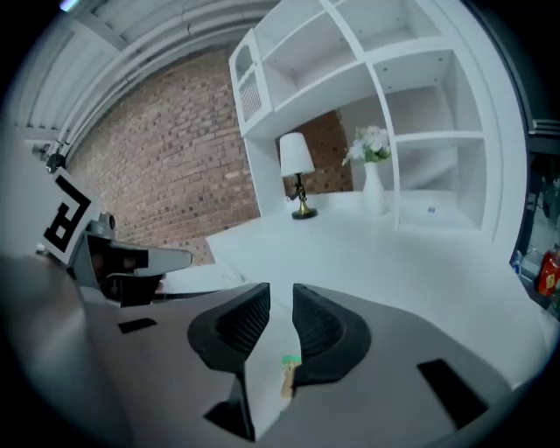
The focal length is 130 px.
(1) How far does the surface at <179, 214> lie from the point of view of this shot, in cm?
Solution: 102.6 cm
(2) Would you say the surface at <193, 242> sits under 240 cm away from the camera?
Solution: yes
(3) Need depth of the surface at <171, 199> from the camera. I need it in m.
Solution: 0.984 m
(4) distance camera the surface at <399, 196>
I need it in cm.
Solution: 29.6 cm
